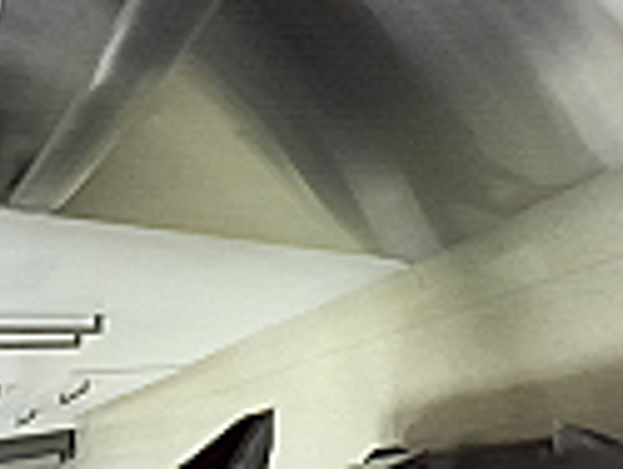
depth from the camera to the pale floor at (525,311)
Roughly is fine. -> About 78cm
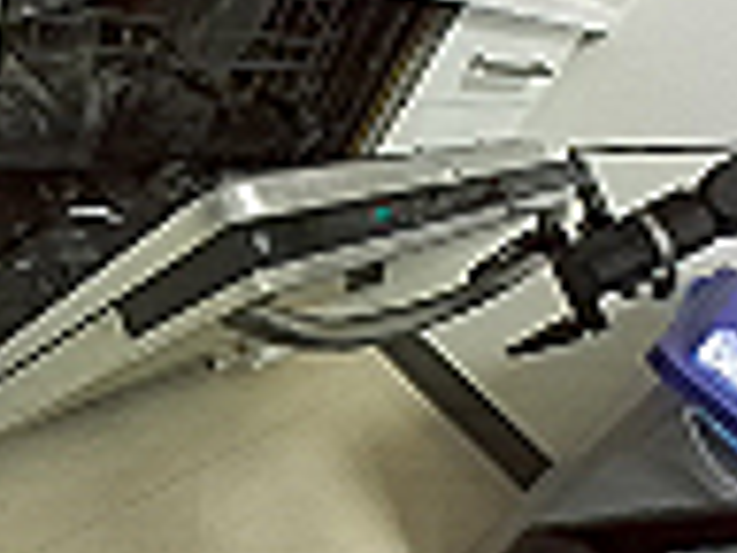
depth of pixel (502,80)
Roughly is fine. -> About 130cm
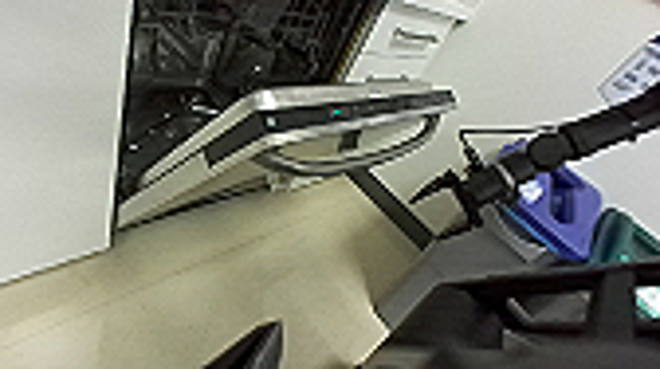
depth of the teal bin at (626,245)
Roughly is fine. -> About 89cm
